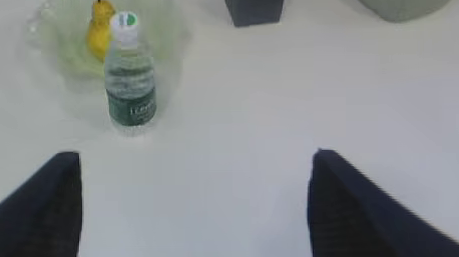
<question>The bottle at x=128, y=67 within 800 millimetres of the fingers' ends? Yes or no?</question>
<answer>Yes</answer>
